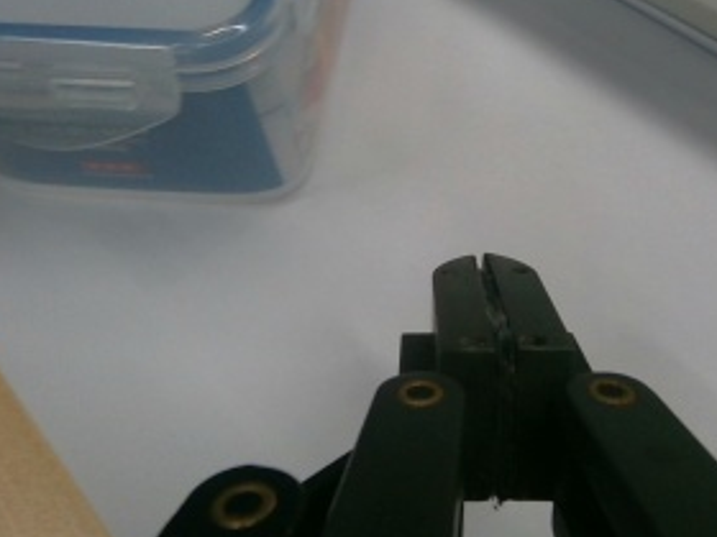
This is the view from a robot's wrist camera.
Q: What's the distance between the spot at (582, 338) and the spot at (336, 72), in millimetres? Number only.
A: 134
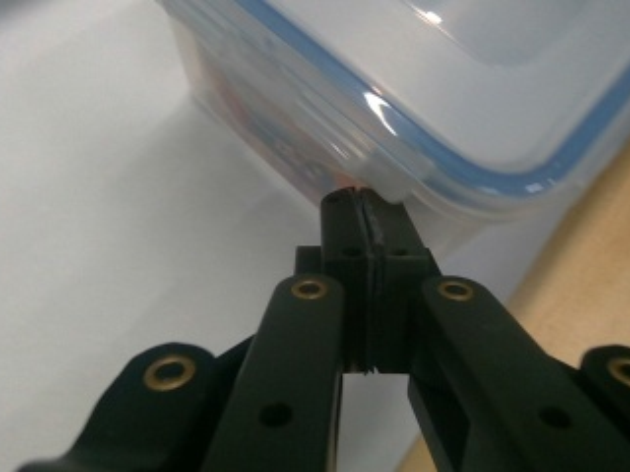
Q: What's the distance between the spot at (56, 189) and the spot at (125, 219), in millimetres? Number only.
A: 25
